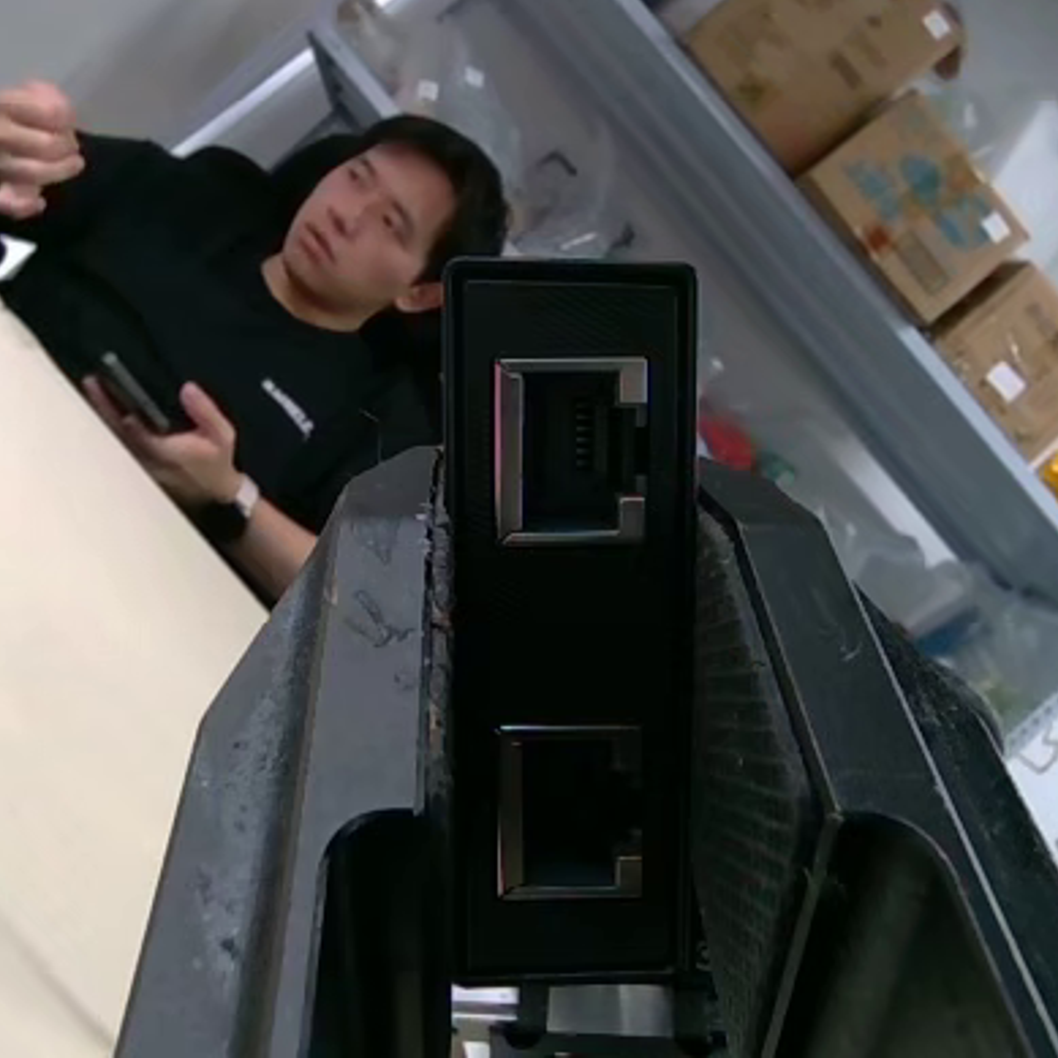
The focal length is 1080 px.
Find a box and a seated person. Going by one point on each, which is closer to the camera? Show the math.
Box: pixel (569, 624), depth ≈ 8.3 cm
Seated person: pixel (297, 335), depth ≈ 108.8 cm
Compare the depths: 8.3 < 108.8
Closer to the camera: box
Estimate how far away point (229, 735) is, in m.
0.07
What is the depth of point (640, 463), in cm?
8.5
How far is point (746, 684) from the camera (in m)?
0.07
